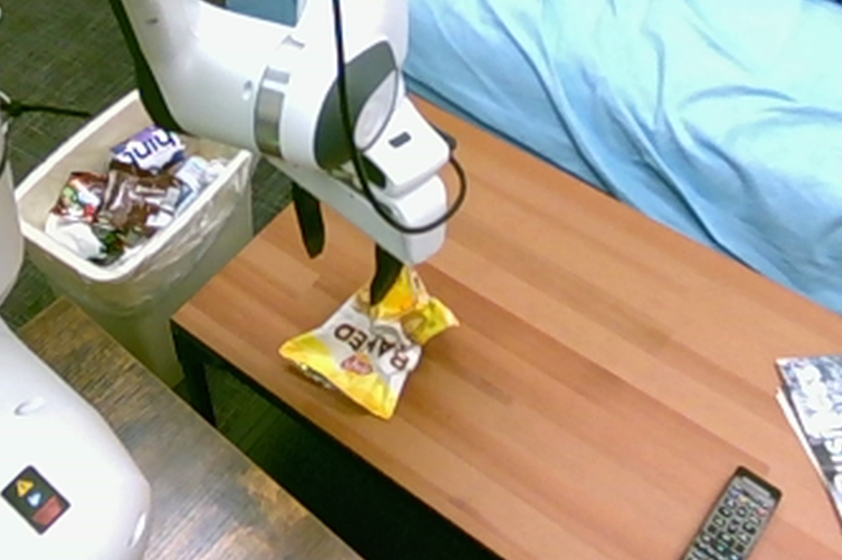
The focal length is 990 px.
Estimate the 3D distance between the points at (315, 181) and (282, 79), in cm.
22.6
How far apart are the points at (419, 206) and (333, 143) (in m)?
0.142
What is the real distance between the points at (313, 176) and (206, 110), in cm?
20.6
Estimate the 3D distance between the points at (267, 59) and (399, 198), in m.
0.176
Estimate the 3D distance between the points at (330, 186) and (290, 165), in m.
0.057
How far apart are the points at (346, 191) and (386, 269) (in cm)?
8.3
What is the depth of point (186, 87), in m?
0.710
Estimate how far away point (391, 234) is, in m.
0.840
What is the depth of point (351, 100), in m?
0.683
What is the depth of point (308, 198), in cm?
93.7
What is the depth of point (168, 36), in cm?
67.0
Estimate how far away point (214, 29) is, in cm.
71.6
